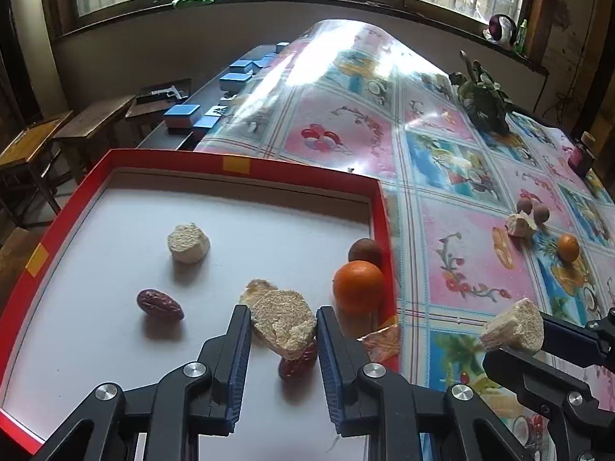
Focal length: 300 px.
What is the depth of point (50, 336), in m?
0.16
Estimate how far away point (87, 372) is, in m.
0.15
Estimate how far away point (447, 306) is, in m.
0.20
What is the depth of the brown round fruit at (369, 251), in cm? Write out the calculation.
Real size ≈ 2.3 cm
Endpoints: (350, 247), (382, 255)
Apparent size = √((382 − 350)² + (255 − 247)²) = 33 px
Depth = focal length × real size / apparent size = 300 × 2.3 / 33 = 20.9 cm
